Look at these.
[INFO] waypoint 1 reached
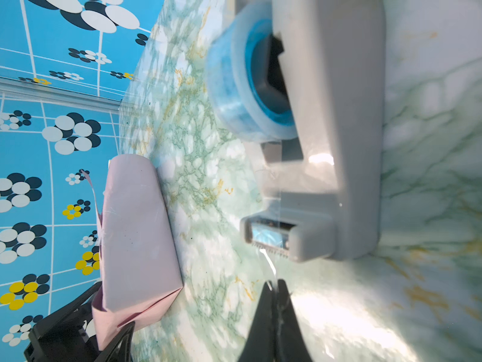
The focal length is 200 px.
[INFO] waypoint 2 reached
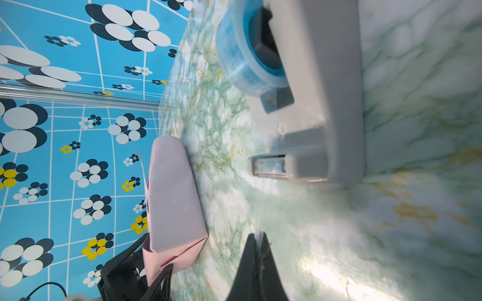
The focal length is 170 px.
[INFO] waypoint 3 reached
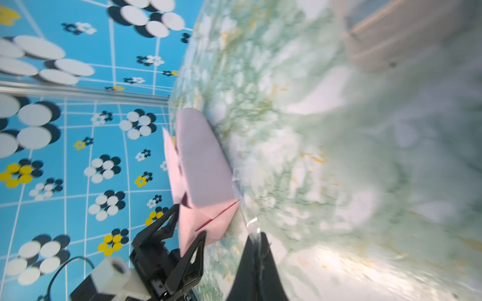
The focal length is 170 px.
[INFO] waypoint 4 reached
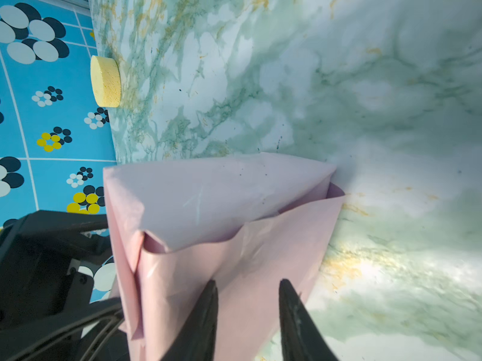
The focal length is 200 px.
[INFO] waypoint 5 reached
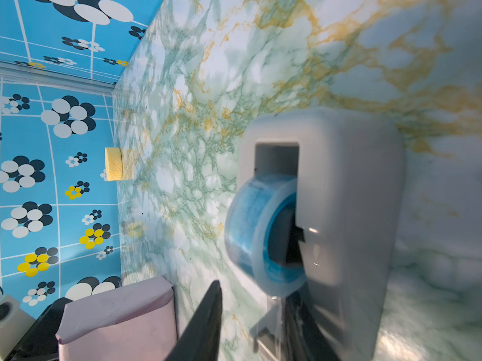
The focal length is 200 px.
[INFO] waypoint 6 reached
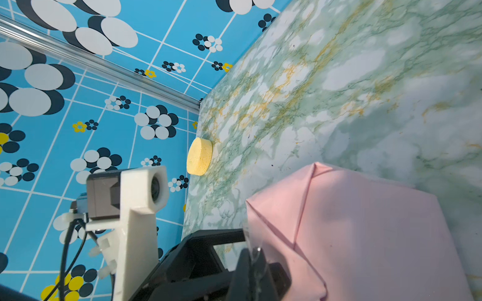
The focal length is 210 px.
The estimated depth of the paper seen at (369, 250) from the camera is 102 mm.
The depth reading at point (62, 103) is 611 mm.
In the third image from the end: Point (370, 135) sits 133 mm from the camera.
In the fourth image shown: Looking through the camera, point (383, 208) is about 136 mm away.
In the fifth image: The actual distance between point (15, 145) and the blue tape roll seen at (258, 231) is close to 945 mm.
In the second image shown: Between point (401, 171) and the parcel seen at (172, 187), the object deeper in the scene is the parcel seen at (172, 187).
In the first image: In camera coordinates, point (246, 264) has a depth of 165 mm.
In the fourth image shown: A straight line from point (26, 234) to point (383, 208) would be 251 mm long.
